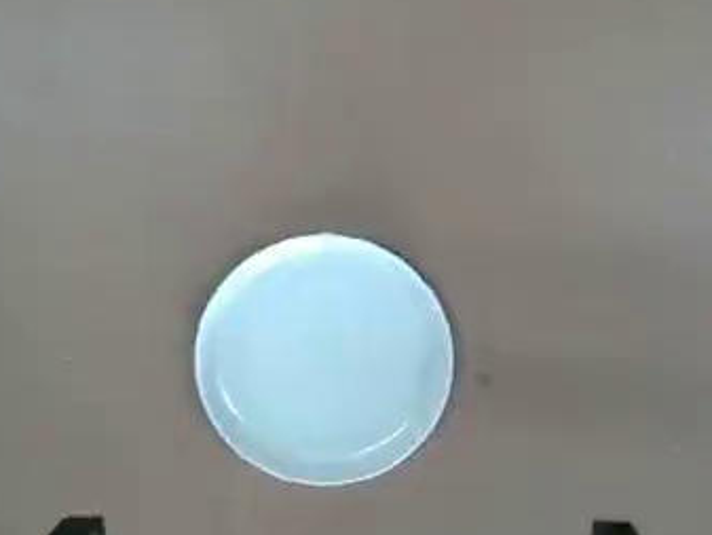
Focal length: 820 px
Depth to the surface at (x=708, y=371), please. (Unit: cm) 61.7 centimetres.
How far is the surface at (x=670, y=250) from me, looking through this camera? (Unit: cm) 60.5 centimetres.
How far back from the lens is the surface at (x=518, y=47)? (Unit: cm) 58.4 centimetres.
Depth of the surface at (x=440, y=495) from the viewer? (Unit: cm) 62.9 centimetres.
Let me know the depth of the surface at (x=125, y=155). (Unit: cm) 59.3 centimetres.
